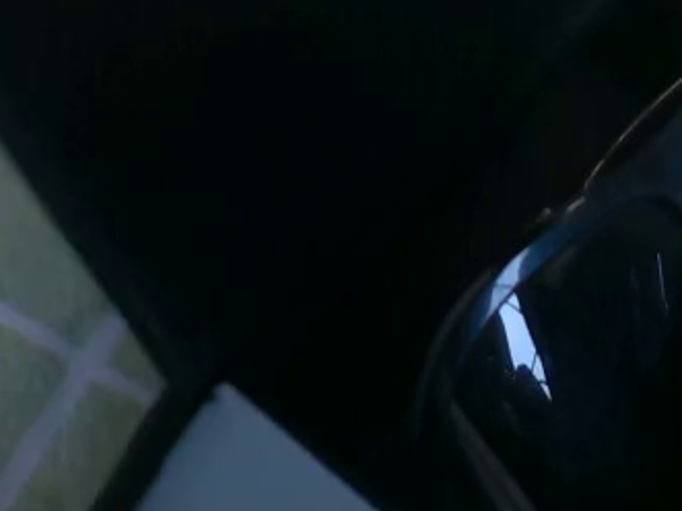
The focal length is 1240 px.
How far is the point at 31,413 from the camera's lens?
138mm

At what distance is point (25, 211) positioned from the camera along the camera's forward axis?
0.154 meters

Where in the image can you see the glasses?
[635,351]

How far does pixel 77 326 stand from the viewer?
0.147 metres

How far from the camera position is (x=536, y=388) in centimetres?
12.6

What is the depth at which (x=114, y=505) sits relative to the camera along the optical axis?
12.1 cm

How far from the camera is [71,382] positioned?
0.143 m

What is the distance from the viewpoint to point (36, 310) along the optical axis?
0.479ft
